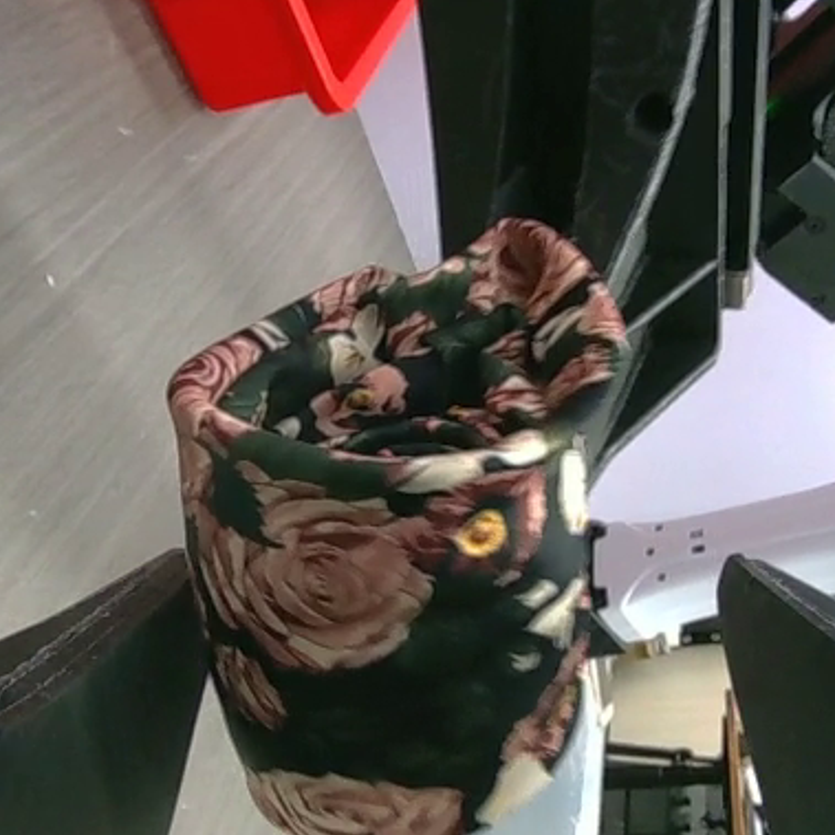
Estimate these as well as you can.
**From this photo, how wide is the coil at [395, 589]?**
~2.0 inches

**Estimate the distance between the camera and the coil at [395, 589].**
~4.0 inches

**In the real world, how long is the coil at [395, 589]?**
~3.5 inches

